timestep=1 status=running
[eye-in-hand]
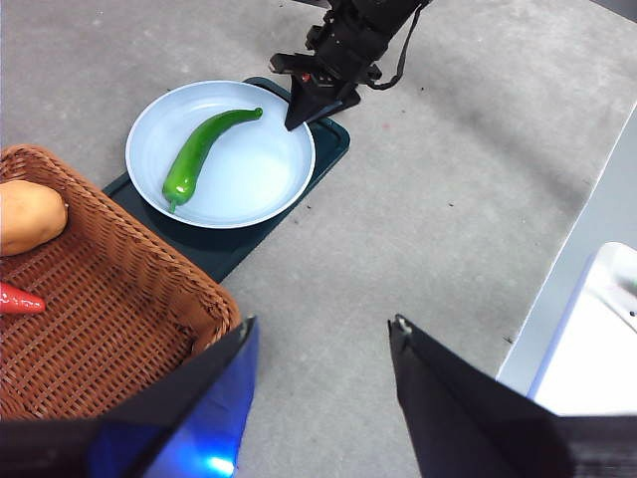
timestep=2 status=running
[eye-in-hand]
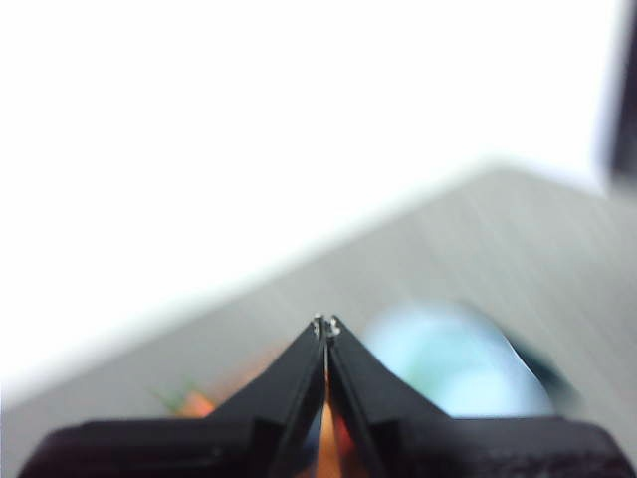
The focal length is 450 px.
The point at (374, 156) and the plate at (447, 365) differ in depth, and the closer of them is the plate at (447, 365).
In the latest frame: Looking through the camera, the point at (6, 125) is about 20.9 inches away.
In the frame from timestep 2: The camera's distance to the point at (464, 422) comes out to 2.2 inches.
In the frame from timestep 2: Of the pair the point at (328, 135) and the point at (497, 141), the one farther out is the point at (497, 141).
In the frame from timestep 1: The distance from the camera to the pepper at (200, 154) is 19.6 inches.
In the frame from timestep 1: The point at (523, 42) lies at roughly 26.8 inches from the camera.
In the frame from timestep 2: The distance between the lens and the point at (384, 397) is 3.4 inches.
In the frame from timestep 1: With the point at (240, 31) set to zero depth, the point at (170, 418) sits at -21.8 inches.
